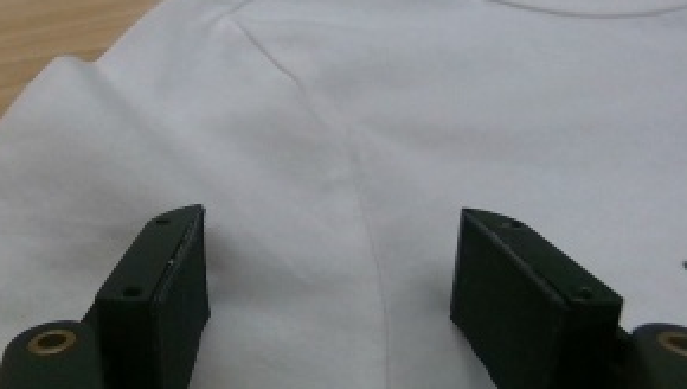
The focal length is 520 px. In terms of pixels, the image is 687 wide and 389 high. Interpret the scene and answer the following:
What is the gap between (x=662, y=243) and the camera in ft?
0.416

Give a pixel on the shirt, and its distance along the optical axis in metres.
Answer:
(446, 86), 0.146 metres

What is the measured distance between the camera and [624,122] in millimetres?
146

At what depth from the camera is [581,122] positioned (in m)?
0.145

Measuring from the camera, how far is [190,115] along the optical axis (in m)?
0.132

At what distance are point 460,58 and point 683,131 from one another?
61 mm

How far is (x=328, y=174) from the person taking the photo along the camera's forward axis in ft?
0.415

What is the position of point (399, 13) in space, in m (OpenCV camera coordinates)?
(0.016, -0.055, 0.161)

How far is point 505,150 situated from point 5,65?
0.448ft

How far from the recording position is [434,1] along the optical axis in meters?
0.166

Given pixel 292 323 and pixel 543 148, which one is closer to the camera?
pixel 292 323

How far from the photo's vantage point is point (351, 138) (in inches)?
5.20

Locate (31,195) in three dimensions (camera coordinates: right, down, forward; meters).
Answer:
(-0.073, 0.000, 0.114)

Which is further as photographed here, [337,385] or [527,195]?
[527,195]

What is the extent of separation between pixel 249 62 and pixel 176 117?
1.08 inches

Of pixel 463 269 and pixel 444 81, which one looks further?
pixel 444 81

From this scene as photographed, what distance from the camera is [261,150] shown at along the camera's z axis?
0.420 ft

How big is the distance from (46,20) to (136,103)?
0.146 feet
